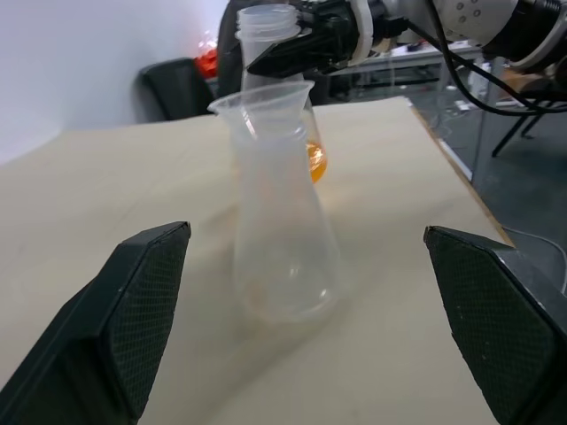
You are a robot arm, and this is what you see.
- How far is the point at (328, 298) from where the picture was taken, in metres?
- 0.238 m.
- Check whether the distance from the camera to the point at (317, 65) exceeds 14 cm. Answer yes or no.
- Yes.
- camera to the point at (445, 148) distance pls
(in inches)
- 17.8 in.
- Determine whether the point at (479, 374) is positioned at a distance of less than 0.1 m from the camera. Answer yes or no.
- Yes.
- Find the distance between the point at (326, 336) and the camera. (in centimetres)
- 21.1 cm.
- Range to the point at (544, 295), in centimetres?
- 6.2 cm.
